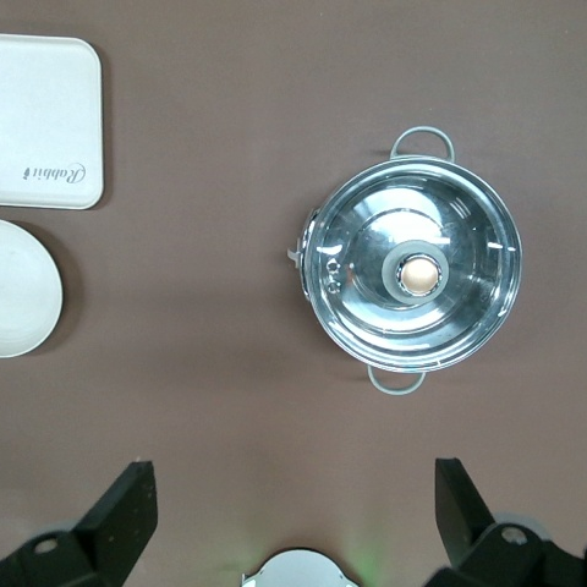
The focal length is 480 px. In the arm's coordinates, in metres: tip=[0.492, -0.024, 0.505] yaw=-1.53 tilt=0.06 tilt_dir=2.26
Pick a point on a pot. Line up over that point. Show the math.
Pot: at (406, 259)
Going straight down, the gripper lands at: (331, 294)
Offset right in the image: about 0.078 m
Offset up in the image: about 0.045 m
Image right, in the arm's axes = (cos(yaw), sin(yaw)) = (cos(-1.53), sin(-1.53)) = (0.041, -0.999)
Image up, in the arm's axes = (-sin(yaw), cos(yaw)) = (0.999, 0.041)
Move = offset right * image right + offset up * image up = 0.078 * (0.041, -0.999) + 0.045 * (0.999, 0.041) = (0.048, -0.076) m
New position = tip + move = (0.492, -0.024) + (0.048, -0.076) = (0.540, -0.100) m
Length of the move = sqrt(0.048^2 + (-0.076)^2) = 0.090 m
Lined up already (within 0.02 m)? 0.090 >= 0.02, so no
